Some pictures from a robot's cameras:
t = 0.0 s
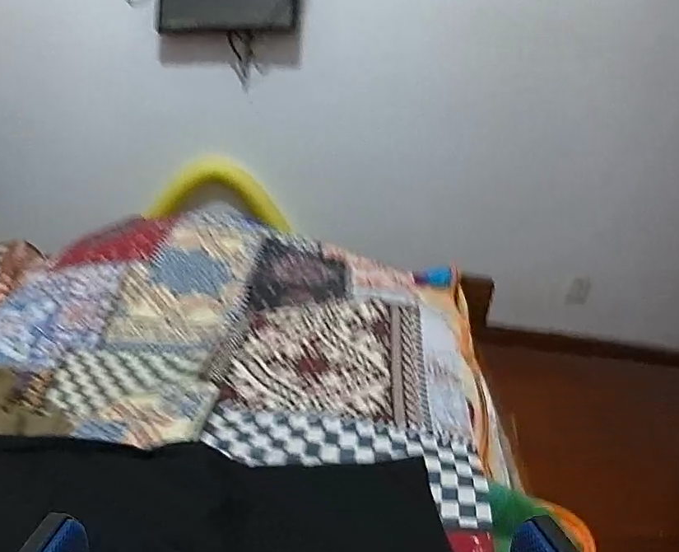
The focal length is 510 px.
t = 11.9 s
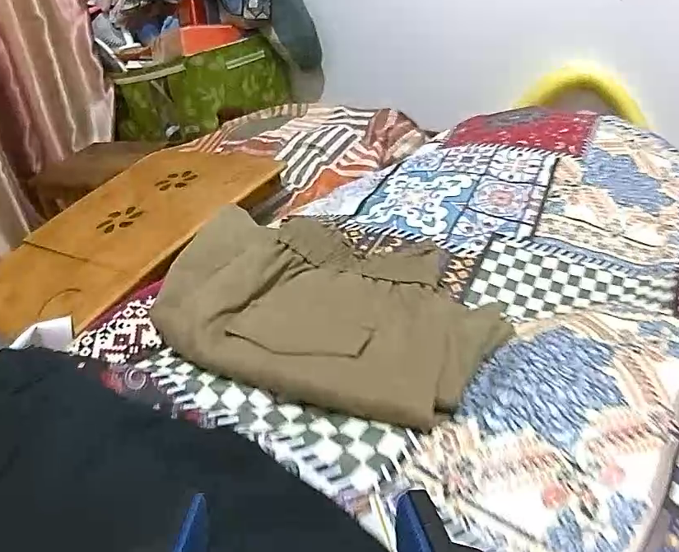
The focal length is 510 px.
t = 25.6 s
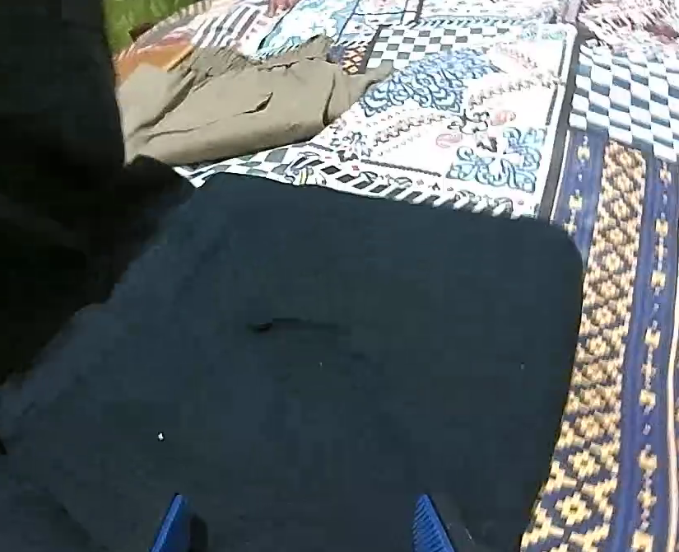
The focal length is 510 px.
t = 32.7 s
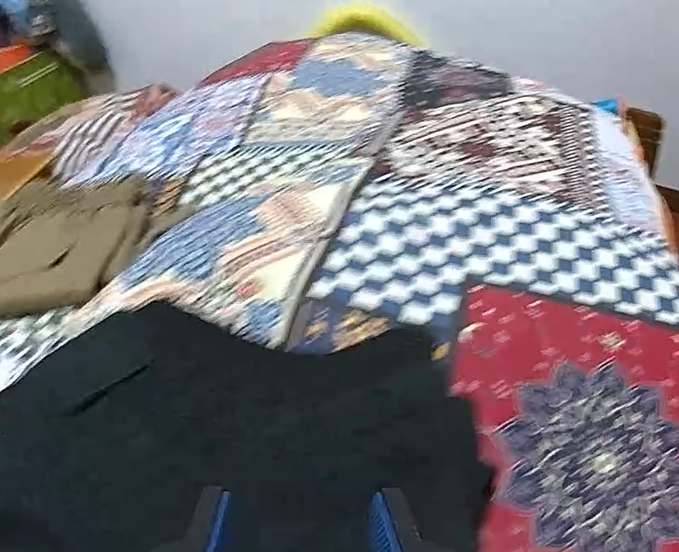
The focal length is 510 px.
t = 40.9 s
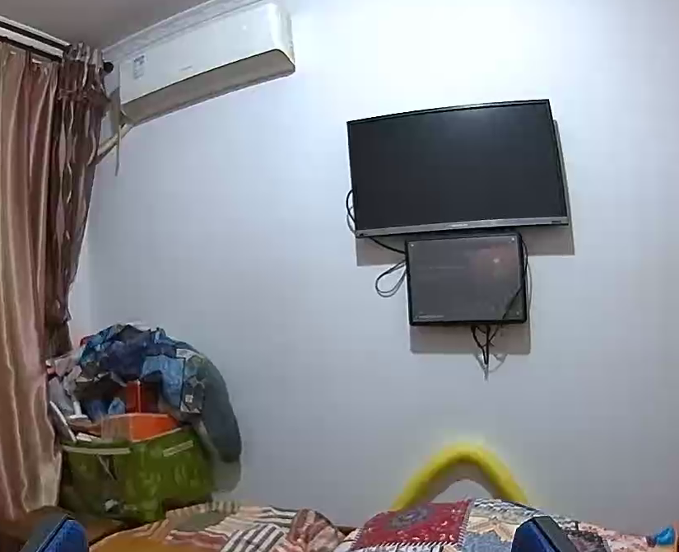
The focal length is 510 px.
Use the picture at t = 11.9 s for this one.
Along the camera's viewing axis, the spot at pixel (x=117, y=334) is 0.47 m out.
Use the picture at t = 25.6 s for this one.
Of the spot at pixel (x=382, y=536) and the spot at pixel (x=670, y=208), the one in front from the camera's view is the spot at pixel (x=382, y=536).
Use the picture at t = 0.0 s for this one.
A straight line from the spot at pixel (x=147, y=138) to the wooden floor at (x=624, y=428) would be 1.77 m long.
